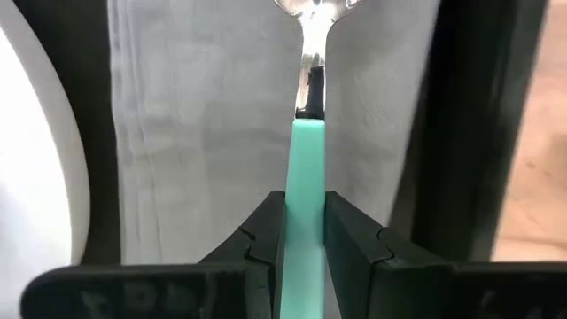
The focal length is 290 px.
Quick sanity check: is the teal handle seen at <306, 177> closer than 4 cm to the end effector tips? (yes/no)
yes
